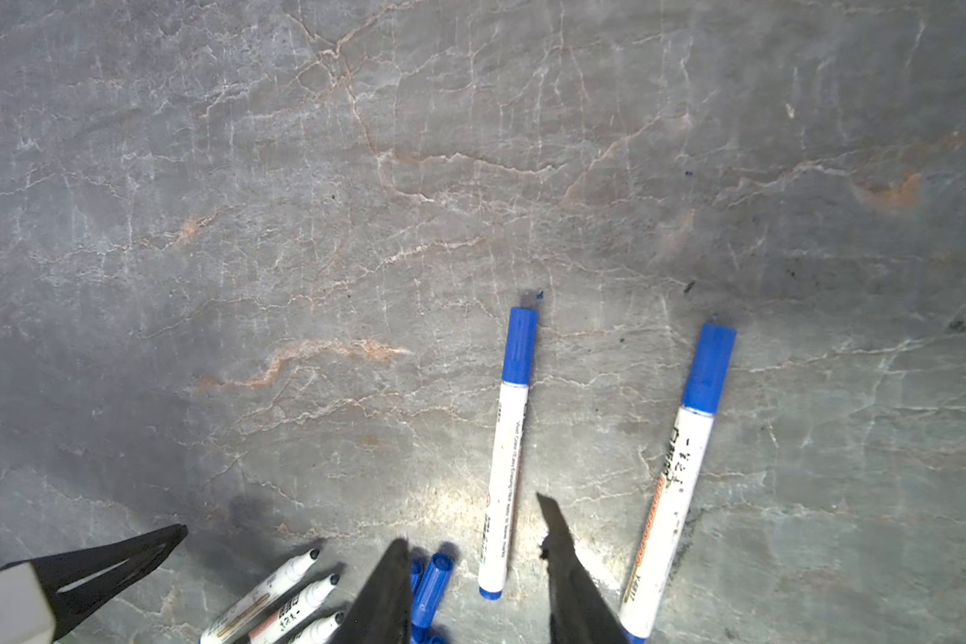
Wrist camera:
If a robot sorting these two by position mixed up its rule and ordered them right-to-left instead of left-to-right, which comes first, the white pen seen at <285, 577> or the cap seen at <717, 337>? Answer: The cap
In this photo, which edge of the cap seen at <717, 337> faces toward the white pen seen at <285, 577>: right or left? Answer: Left
If the camera's view of one object were obstructed by the other after lining them up, which would be getting obstructed, the cap seen at <717, 337> or the white pen seen at <285, 577>? Answer: The white pen
If paint floods the photo upward from the bottom, does the white pen seen at <285, 577> stay clear of it longer than the cap seen at <717, 337>? Answer: No
